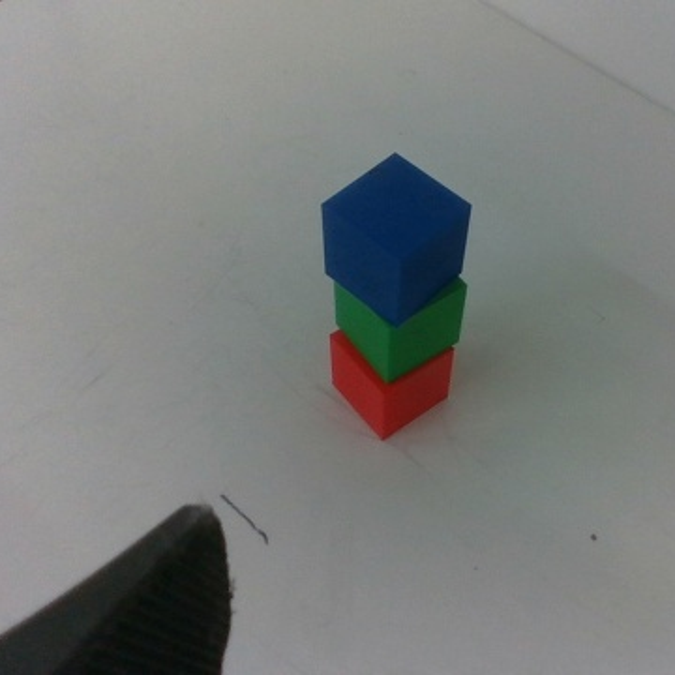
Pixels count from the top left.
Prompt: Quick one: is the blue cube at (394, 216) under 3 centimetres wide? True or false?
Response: False.

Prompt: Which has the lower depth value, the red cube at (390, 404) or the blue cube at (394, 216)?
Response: The blue cube.

